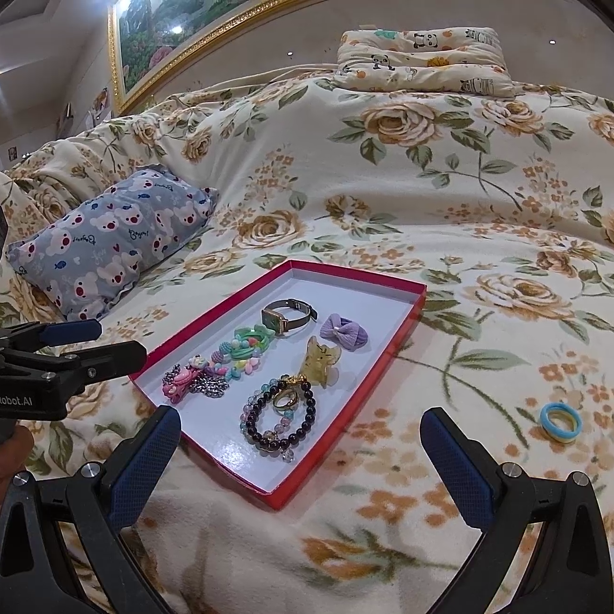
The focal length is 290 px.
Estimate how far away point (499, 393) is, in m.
0.201
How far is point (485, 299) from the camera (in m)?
0.317
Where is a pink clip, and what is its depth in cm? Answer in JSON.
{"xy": [179, 383], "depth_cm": 26.8}
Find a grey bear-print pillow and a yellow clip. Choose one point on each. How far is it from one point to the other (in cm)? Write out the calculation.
Grey bear-print pillow: pixel (118, 235), depth ≈ 57.8 cm
Yellow clip: pixel (320, 361), depth ≈ 25.3 cm
Gap across the image ≈ 51.2 cm
Depth gap = 57.8 - 25.3 = 32.5 cm
Distance = sqrt(gap across the image^2 + depth gap^2) = sqrt(51.2^2 + 32.5^2) = 60.6 cm
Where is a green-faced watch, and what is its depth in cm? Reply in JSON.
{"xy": [280, 316], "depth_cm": 32.0}
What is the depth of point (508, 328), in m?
0.263
